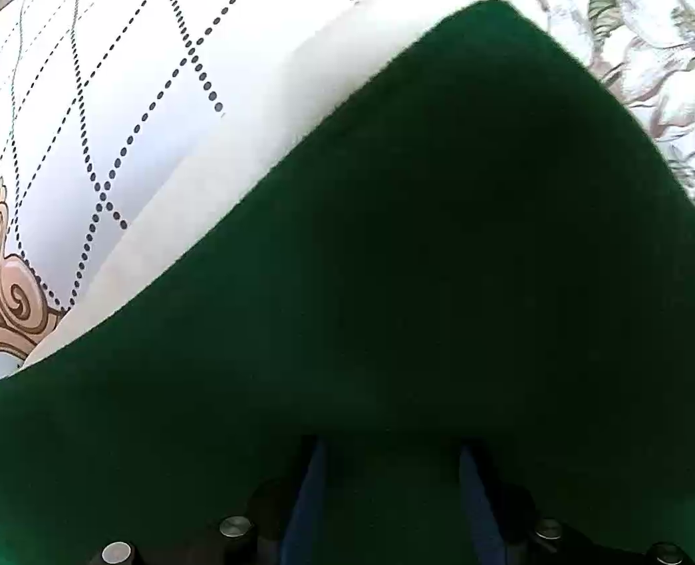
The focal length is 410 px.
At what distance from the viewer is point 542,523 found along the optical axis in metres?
0.064

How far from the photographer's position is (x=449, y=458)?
102mm

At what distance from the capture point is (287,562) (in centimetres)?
6.6

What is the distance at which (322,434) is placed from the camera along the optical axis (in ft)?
0.362

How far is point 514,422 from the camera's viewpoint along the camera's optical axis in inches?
3.84

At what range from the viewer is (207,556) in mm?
61

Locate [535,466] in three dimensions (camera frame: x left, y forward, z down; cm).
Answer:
(-5.3, 9.7, 5.1)

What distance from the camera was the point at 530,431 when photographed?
0.097 m

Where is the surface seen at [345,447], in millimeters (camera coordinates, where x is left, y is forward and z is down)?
(1, 109, 47)

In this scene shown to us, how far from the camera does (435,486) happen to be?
10.3cm

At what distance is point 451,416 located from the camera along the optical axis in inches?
3.99

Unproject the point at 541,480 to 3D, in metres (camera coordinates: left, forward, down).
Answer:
(-0.055, 0.096, 0.056)
